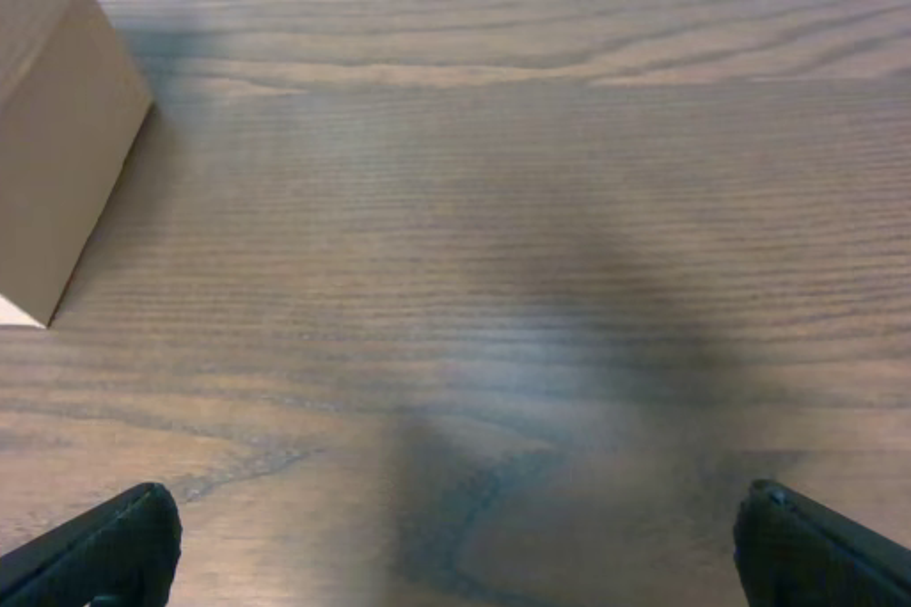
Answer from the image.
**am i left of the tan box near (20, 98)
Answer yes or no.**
no

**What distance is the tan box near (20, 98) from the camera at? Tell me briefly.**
20.5 cm or so.

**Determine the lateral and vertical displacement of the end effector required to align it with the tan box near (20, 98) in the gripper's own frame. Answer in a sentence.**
You'd move 15.6 cm left and 5.8 cm up.

